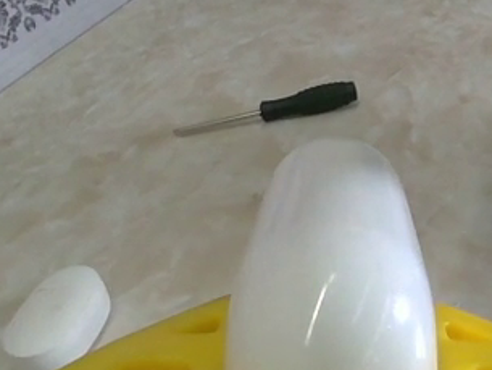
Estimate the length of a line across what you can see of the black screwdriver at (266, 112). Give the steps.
True size ≈ 14.5 cm
Endpoints: (177, 135), (357, 90)
Size in pixels = √((357 - 177)² + (135 - 90)²) = 186 px
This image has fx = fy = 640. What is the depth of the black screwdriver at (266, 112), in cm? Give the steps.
Depth = focal length × true size / size in pixels = 640 × 14.5 / 186 = 49.9 cm
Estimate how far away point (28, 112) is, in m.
0.576
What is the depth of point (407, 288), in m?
0.064
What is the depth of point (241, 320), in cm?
6.2
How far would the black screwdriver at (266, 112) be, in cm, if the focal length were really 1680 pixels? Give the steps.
Depth = focal length × true size / size in pixels = 1680 × 14.5 / 186 = 131.0 cm
